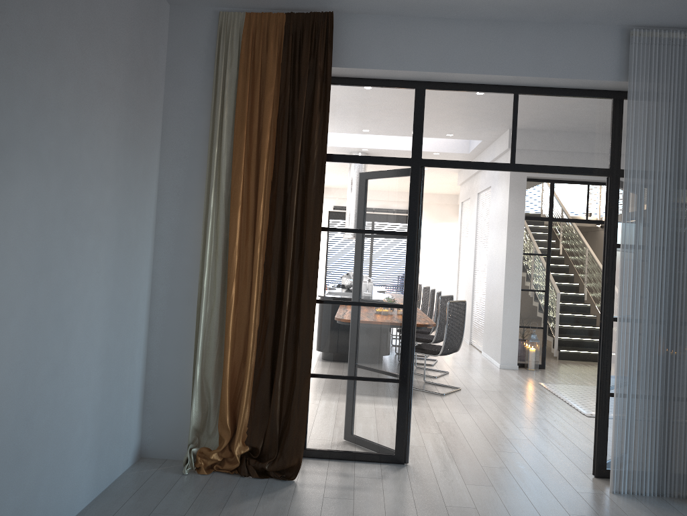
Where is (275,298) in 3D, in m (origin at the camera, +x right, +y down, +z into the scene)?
(-0.45, 0.37, 3.89)

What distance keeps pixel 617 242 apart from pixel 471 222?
6.99m

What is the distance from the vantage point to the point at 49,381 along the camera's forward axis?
109 inches

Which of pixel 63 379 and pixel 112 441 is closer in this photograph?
pixel 63 379

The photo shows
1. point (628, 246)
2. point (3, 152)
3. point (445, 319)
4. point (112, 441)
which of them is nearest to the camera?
point (3, 152)

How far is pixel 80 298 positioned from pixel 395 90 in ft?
8.21

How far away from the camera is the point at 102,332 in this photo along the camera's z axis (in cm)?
331

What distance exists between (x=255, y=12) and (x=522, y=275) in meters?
5.82

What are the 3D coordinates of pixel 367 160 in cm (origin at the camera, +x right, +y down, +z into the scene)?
(17, -58, 422)

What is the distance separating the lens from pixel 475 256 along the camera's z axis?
1066 cm

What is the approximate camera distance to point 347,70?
4095 mm

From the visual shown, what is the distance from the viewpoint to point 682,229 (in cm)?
389

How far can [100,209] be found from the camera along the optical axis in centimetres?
318

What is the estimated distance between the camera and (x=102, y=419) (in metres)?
3.37

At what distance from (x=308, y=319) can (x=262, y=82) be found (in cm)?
161

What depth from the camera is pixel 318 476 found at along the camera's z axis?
3.84 m

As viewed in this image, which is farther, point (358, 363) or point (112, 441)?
point (358, 363)

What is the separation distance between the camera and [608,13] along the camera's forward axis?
3801 millimetres

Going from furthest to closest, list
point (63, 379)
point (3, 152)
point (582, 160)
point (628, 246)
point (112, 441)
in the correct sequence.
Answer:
1. point (582, 160)
2. point (628, 246)
3. point (112, 441)
4. point (63, 379)
5. point (3, 152)

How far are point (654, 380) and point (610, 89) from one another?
1998mm

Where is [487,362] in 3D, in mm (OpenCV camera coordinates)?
(2119, 1765, 8756)

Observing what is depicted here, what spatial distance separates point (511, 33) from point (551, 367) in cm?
592

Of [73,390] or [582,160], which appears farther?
[582,160]
